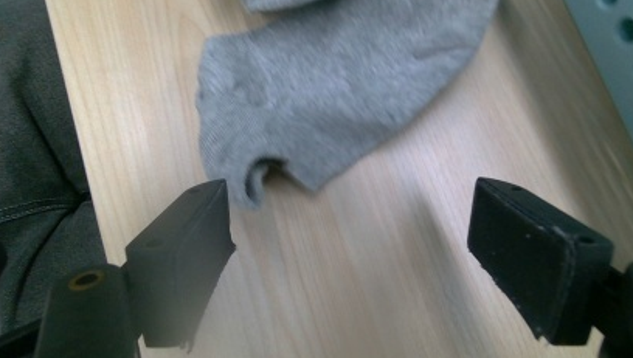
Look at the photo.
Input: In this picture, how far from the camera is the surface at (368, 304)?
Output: Approx. 142 millimetres.
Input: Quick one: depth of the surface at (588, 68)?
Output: Approx. 137 millimetres.
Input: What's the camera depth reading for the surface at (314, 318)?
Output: Approx. 145 millimetres.
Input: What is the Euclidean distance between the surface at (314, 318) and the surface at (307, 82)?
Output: Approx. 101 millimetres.
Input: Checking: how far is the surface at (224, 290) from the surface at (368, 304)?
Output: Approx. 64 millimetres.
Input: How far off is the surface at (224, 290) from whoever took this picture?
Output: Approx. 152 millimetres.
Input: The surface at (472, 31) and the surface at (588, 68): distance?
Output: Approx. 49 millimetres.
